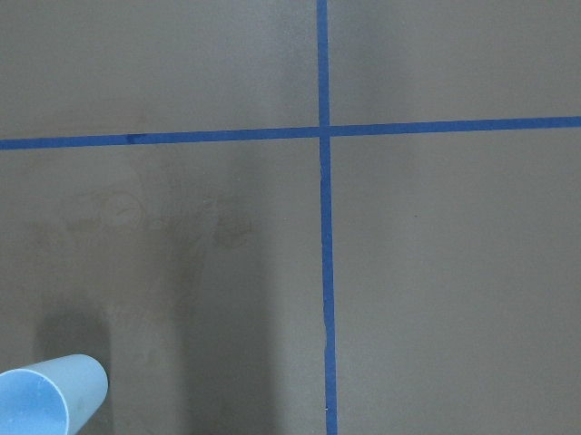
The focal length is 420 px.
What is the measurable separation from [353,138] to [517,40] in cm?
18.0

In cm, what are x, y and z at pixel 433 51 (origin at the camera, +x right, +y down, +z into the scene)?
(13.6, -15.7, 39.8)

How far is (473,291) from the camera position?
0.387m

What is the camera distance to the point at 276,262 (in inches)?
15.68

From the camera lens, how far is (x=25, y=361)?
16.10 inches

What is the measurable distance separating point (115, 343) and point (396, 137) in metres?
0.334

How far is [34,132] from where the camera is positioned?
417 mm

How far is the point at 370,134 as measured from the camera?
398 mm

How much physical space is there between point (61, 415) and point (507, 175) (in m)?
0.468

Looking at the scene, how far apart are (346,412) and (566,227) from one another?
266 mm

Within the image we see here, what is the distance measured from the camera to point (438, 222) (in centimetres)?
39.1

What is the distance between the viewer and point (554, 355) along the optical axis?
38.1 centimetres

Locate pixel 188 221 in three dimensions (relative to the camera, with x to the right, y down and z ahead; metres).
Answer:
(-0.099, 0.005, 0.404)

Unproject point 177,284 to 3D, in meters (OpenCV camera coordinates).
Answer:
(-0.109, 0.066, 0.403)

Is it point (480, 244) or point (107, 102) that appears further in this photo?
point (107, 102)

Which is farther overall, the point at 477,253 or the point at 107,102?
the point at 107,102

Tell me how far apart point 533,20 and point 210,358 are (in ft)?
1.454

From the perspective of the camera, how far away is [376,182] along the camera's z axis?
396 mm

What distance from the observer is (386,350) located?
389mm

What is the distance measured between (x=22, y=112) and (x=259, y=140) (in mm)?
241
